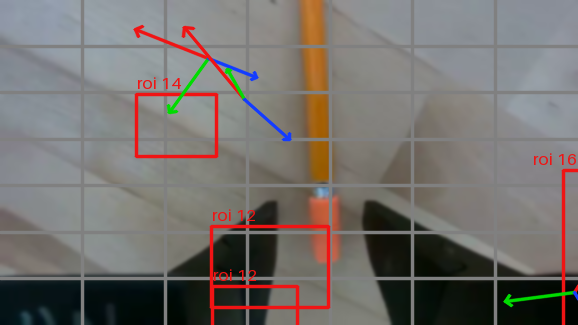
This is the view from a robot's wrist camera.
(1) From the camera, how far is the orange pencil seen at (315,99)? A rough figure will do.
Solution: It's about 4 inches away.
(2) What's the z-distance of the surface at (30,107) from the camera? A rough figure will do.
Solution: Estimated at 4 inches.
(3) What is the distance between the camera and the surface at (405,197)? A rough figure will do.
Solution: 5 inches, roughly.
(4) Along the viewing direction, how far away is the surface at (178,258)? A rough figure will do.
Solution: I'd say 5 inches.
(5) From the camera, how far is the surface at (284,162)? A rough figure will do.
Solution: It's roughly 4 inches from the lens.
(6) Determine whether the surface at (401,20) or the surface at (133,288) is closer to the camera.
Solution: The surface at (133,288) is nearer the lens.
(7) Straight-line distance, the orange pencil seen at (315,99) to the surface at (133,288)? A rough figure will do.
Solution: Roughly 3 inches.
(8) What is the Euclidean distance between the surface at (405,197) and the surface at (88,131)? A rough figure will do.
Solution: 5 inches or so.
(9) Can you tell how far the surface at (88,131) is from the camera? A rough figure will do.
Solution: Maybe 4 inches.
